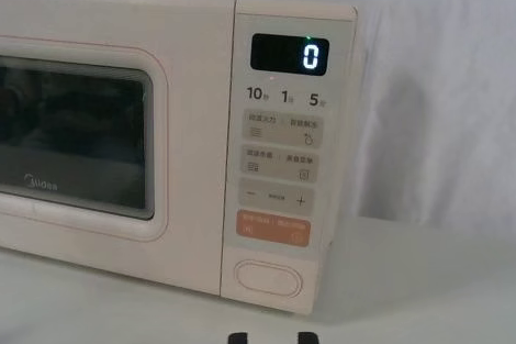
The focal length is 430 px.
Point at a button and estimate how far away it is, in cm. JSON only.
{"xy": [269, 277], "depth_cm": 35.7}
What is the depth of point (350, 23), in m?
0.276
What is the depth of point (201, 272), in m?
0.375
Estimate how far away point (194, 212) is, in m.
0.355
